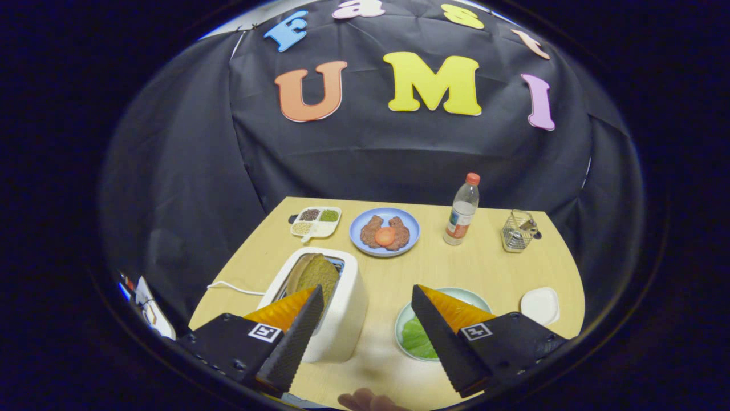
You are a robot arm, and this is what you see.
Relative to the camera, the small divided dish at (310, 227) sits at a depth of 561mm.
The plastic bottle at (467, 194) lies at roughly 387mm from the camera.
The blue plate at (386, 213) is at a depth of 609mm.
The small divided dish at (310, 227) and the blue plate at (386, 213) are 253mm apart.
